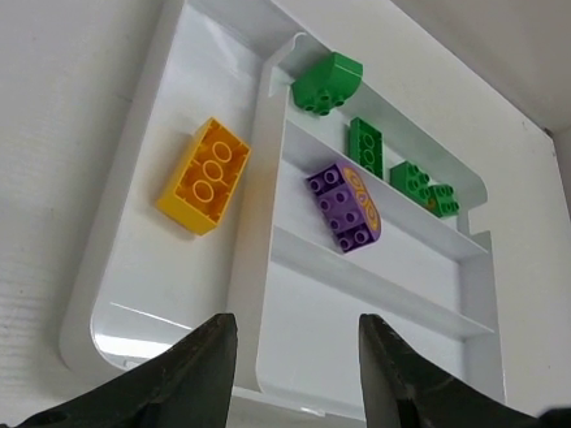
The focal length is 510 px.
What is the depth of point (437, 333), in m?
0.448
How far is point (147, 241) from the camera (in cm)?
27.7
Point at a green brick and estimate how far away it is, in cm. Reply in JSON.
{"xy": [363, 138], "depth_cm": 42.6}
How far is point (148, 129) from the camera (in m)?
0.251
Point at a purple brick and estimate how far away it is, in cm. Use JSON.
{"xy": [345, 203], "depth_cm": 36.5}
